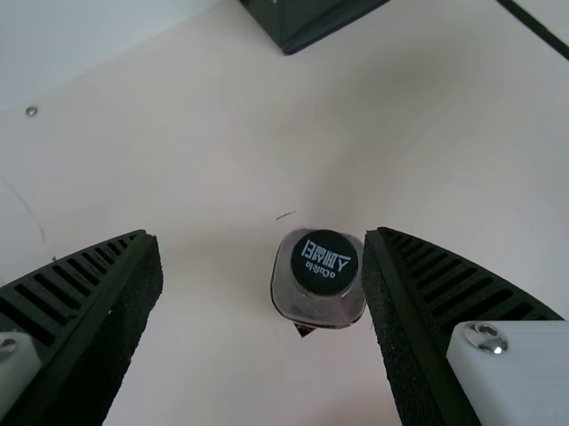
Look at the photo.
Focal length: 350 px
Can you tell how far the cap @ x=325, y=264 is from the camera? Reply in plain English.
It's roughly 190 millimetres from the lens.
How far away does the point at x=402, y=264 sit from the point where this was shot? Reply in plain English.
Looks like 99 millimetres.
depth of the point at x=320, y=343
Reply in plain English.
336 millimetres, roughly.
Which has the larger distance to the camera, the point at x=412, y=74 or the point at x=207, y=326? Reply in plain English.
The point at x=412, y=74 is further away.
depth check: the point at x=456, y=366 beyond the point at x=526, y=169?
Nope
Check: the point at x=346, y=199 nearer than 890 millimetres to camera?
Yep
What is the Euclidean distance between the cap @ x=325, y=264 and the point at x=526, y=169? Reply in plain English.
Around 323 millimetres, point to point.
